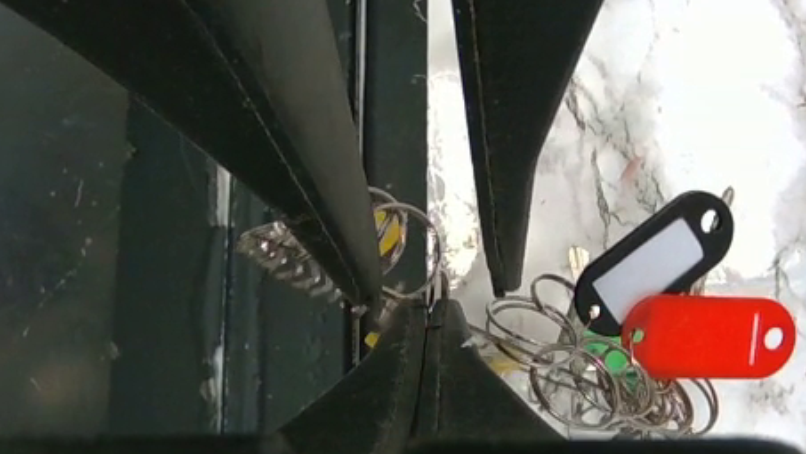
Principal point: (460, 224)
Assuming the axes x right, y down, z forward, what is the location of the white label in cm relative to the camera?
[4.9, 1.3, 18.7]

